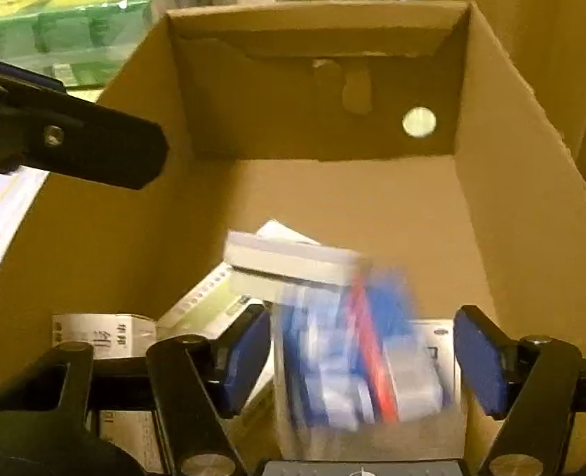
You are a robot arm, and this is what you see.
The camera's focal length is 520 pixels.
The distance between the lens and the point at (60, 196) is 21.1 cm.
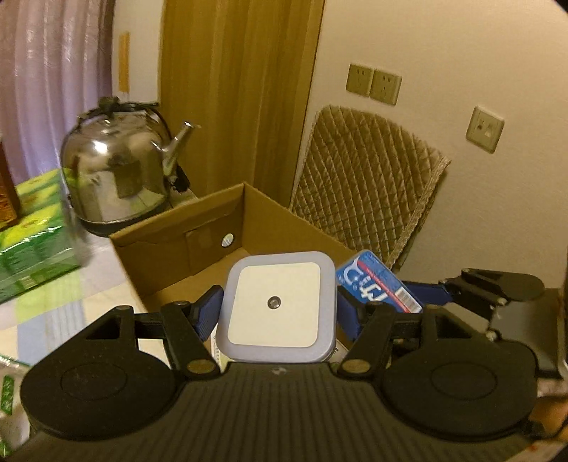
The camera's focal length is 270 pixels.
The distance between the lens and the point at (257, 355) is 10.5 cm.
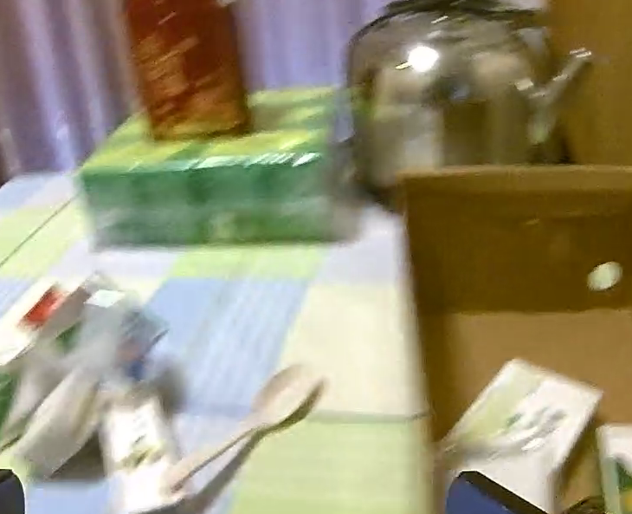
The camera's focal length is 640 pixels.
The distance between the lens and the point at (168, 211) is 65.0 cm.
